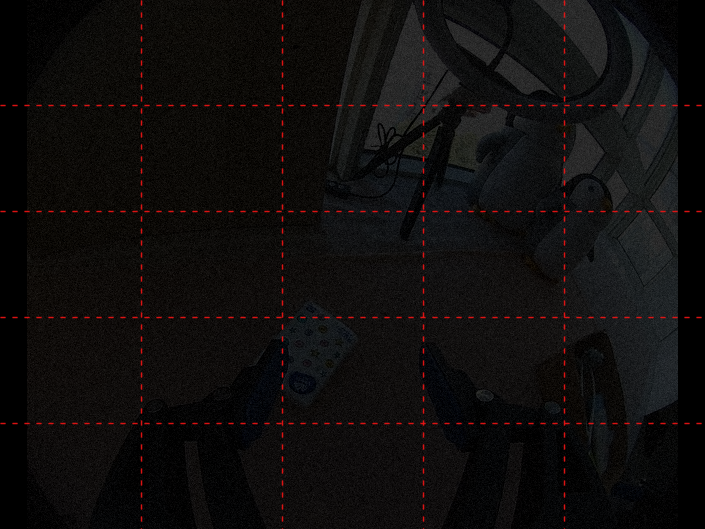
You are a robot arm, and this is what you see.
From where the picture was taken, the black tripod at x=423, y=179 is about 29.9 centimeters away.
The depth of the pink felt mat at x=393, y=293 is 27.3 centimeters.
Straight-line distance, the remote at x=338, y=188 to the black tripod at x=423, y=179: 12.3 centimeters.
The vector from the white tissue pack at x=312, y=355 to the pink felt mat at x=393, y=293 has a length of 12.3 centimeters.
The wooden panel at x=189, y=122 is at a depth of 17.0 centimeters.
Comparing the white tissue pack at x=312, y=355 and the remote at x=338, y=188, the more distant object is the remote.
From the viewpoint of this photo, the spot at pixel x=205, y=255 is 24.5 centimeters away.
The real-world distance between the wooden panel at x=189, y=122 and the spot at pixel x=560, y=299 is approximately 61.1 centimeters.
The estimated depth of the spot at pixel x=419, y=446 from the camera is 18.4 centimeters.
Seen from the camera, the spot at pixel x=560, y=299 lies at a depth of 35.3 centimeters.
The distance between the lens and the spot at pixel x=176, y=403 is 15.5 centimeters.
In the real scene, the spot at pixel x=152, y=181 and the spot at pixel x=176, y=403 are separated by 22.7 centimeters, point to point.
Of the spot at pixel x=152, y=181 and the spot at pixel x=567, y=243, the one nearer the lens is the spot at pixel x=152, y=181.
